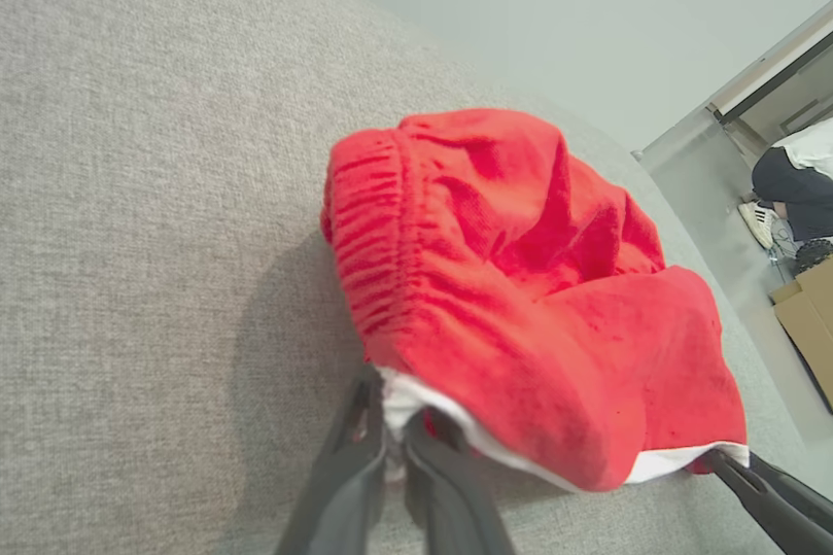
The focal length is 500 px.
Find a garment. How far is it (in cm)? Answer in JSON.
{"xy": [779, 183], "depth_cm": 251.7}
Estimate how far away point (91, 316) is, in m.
0.13
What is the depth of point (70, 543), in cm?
11.0
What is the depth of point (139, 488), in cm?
12.2
